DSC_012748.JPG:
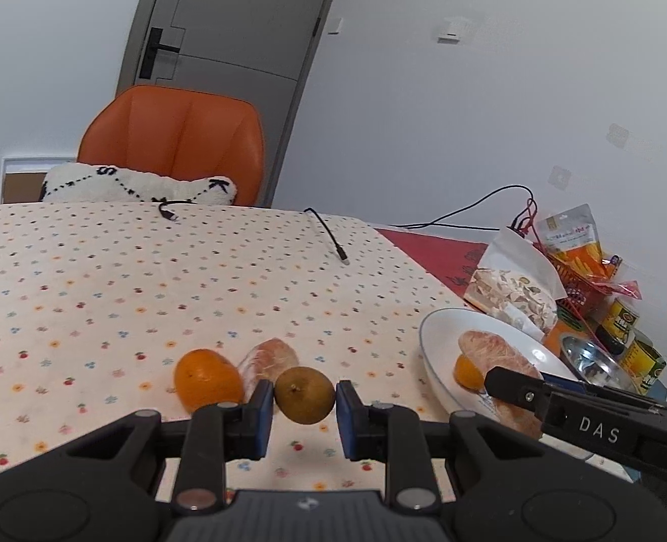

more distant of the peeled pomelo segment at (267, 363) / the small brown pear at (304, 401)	peeled pomelo segment
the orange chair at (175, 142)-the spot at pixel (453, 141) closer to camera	orange chair at (175, 142)
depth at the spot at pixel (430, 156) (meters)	1.15
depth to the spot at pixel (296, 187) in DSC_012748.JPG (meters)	1.79
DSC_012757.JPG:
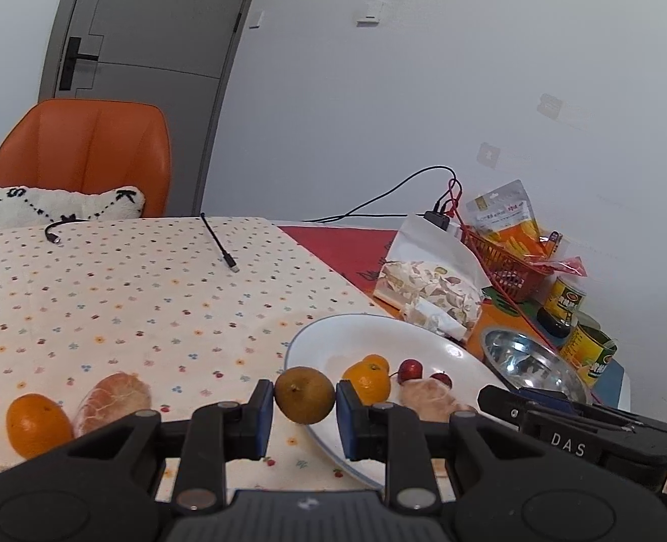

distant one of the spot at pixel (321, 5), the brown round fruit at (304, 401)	spot at pixel (321, 5)
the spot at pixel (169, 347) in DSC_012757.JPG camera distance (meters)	0.28
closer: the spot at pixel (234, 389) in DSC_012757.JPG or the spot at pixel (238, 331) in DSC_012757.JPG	spot at pixel (234, 389) in DSC_012757.JPG
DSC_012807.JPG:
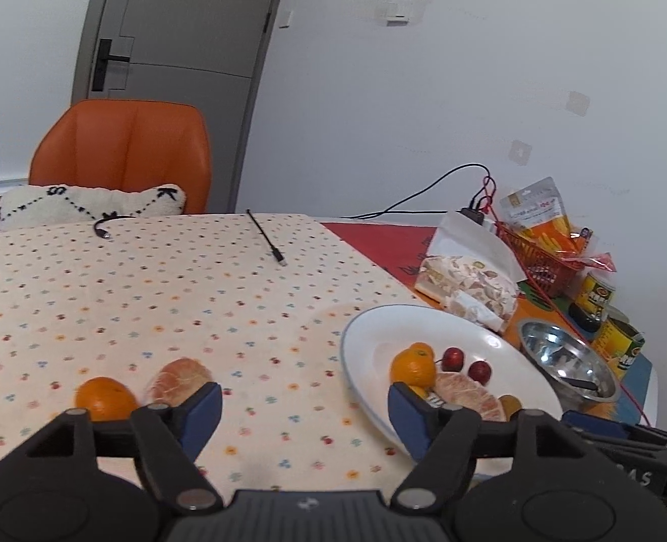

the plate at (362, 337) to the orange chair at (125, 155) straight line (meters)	0.81
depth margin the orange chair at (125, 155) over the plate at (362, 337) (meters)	0.50
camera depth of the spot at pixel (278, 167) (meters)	1.60
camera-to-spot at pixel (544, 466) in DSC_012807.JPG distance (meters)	0.06
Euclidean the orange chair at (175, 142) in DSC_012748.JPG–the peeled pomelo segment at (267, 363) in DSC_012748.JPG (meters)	0.81
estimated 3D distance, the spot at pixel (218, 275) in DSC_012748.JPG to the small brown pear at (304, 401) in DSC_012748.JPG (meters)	0.25
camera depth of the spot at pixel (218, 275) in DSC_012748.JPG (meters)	0.37
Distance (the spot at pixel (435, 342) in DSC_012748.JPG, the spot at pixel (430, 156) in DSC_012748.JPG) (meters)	0.96
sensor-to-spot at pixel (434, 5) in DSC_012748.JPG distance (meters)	1.08
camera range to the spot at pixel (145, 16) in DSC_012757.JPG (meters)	1.19
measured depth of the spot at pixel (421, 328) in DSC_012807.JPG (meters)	0.36
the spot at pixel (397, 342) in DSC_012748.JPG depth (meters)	0.36
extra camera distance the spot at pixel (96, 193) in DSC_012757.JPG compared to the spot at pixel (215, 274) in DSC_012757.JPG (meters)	0.34
